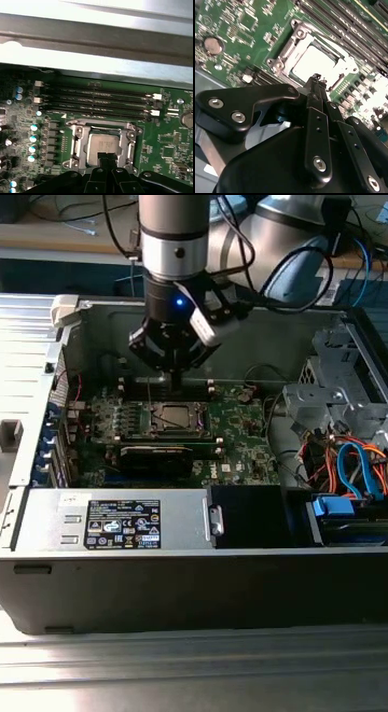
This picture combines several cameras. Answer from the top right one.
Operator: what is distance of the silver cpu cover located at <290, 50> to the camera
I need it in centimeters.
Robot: ~19.0 cm
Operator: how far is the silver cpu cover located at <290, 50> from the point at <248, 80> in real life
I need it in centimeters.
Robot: ~6.4 cm
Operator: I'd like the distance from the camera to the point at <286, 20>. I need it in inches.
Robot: ~7.1 in
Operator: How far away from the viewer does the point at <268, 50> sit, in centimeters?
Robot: ~19.9 cm
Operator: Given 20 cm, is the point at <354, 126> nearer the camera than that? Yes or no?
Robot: yes
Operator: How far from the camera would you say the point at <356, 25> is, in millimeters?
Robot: ~173 mm
